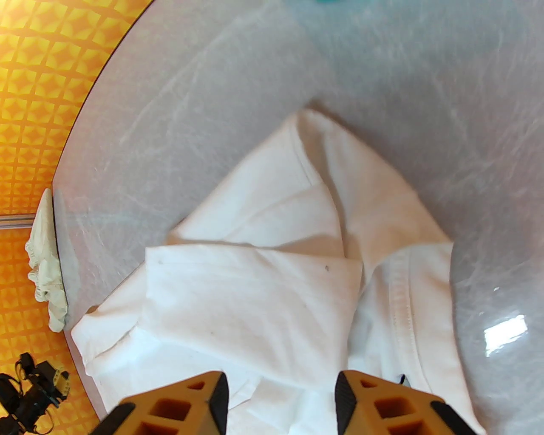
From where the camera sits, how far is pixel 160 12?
0.275 meters

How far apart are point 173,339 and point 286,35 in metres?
0.256

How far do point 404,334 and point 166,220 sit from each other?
0.702ft

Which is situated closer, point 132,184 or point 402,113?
point 402,113

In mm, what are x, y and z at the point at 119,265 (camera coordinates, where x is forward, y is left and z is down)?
(309, 188, 40)

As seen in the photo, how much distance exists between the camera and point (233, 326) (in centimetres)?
18.8

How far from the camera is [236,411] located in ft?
0.668

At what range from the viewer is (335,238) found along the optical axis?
0.514ft

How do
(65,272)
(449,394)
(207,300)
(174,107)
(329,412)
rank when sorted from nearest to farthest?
(449,394), (329,412), (207,300), (174,107), (65,272)

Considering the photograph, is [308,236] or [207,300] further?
[207,300]

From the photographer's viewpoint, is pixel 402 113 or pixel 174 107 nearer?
pixel 402 113

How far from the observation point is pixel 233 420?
0.206 metres

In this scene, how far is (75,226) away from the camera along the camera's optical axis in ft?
1.369

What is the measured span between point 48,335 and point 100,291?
1.775 ft

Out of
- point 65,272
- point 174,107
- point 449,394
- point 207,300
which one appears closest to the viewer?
point 449,394

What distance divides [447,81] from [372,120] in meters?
0.053

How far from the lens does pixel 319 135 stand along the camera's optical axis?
6.39 inches

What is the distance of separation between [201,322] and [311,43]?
0.217m

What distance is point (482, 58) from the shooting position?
99 mm

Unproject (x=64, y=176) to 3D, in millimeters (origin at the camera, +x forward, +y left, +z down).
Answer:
(488, 466, -124)

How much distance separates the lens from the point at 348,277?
15.0 centimetres

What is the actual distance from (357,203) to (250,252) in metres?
0.075

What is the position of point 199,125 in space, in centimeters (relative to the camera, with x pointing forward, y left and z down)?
(22.3, 6.2, -9.1)
